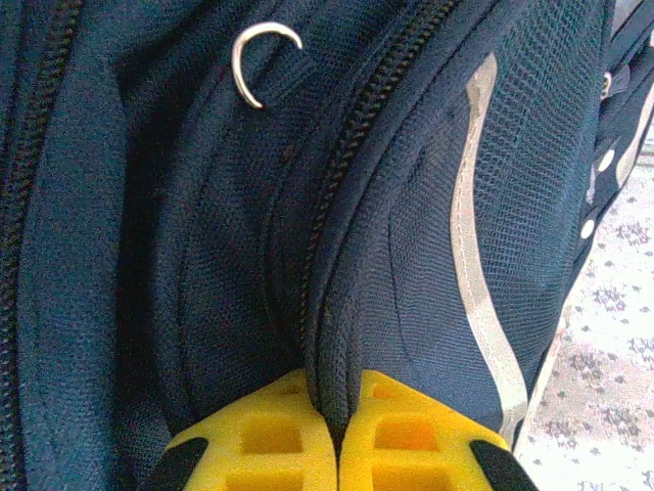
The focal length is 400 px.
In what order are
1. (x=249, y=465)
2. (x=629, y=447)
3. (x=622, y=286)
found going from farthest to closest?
(x=622, y=286)
(x=629, y=447)
(x=249, y=465)

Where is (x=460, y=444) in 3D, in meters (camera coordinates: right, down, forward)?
(0.020, 0.030, 0.061)

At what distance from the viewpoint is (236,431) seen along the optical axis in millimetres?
65

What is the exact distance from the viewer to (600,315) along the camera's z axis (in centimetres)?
65.6

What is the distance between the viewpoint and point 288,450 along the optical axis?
0.067 meters

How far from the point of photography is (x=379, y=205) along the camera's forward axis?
6.3 centimetres

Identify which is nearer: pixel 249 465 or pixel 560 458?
pixel 249 465

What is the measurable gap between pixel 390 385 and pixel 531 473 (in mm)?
737

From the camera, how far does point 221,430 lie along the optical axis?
65 millimetres

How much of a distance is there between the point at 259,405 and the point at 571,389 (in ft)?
2.416

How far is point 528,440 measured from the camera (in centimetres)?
66.7

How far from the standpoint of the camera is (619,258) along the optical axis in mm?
662

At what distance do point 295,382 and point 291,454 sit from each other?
2.3 cm

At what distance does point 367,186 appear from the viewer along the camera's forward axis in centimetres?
6.2

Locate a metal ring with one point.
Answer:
(261, 61)

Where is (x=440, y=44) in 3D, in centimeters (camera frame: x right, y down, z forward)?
(1.7, -3.2, 6.3)

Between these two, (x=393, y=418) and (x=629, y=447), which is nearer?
(x=393, y=418)
